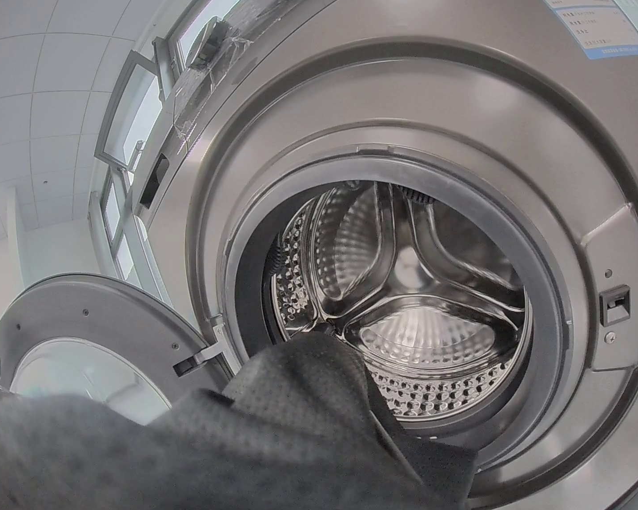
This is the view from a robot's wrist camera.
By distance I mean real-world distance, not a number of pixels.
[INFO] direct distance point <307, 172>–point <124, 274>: 140.3 inches
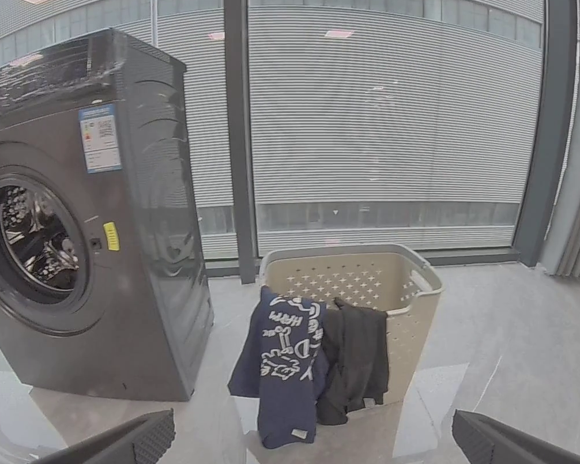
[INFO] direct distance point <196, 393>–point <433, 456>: 24.4 inches
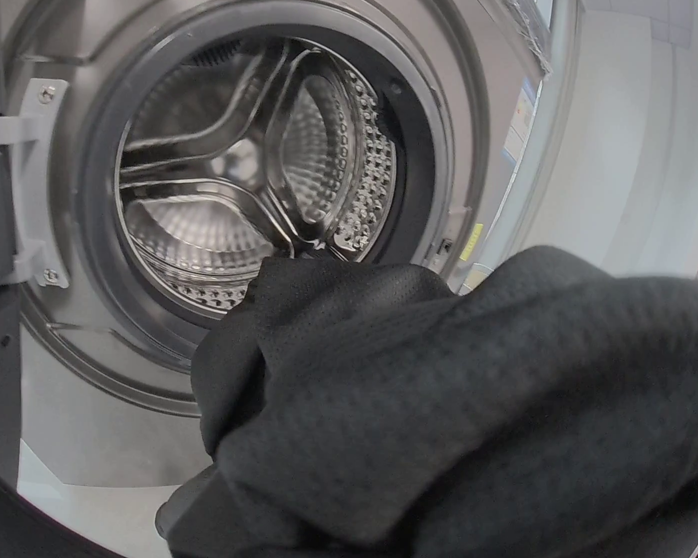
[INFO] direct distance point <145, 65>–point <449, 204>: 11.8 inches
